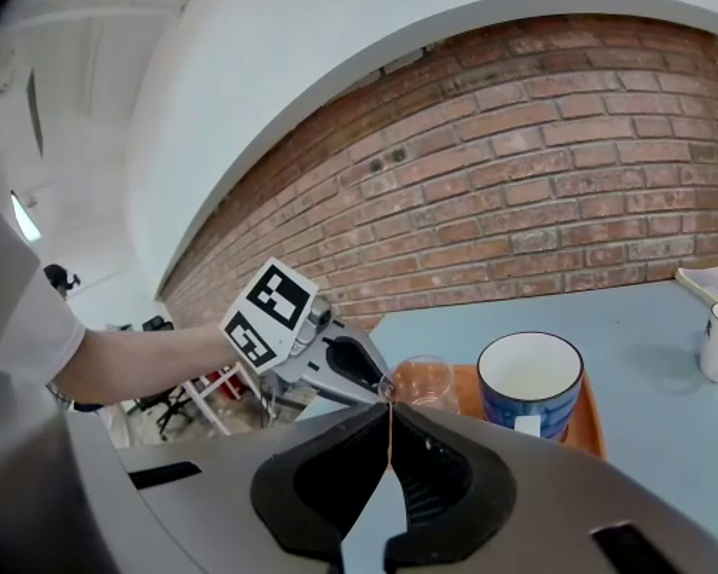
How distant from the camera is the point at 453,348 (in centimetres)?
40.4

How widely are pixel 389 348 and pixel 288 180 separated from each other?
654 millimetres

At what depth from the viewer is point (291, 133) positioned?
2.096 ft

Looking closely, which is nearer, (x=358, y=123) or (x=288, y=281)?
(x=288, y=281)

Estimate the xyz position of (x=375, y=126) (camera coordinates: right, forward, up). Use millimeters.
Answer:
(31, 501, 426)

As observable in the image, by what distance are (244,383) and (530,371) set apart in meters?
2.407

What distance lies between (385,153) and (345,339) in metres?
0.501

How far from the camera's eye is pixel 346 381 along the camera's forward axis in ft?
0.694

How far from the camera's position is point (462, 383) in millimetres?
228

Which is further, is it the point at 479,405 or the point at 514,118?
the point at 514,118

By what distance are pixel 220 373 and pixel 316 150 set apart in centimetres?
150.6

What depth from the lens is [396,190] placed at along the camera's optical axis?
542mm

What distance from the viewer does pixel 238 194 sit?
0.901m

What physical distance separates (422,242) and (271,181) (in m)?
0.613

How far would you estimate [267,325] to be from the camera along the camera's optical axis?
0.173m

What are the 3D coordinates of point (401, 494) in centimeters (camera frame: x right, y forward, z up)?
(4.0, 18.3, -24.1)

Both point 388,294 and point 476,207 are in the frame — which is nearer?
point 476,207

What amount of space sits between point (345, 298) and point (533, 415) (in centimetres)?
71.1

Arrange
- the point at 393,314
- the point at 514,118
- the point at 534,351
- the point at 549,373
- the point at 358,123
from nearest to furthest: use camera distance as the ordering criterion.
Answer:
the point at 549,373 → the point at 534,351 → the point at 514,118 → the point at 358,123 → the point at 393,314

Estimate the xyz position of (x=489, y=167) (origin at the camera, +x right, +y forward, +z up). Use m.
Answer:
(0.285, 0.402, 0.279)

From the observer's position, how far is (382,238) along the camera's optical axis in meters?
0.617

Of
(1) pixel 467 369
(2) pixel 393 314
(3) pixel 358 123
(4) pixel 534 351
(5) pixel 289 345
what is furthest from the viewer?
(2) pixel 393 314

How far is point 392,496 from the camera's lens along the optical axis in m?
0.186
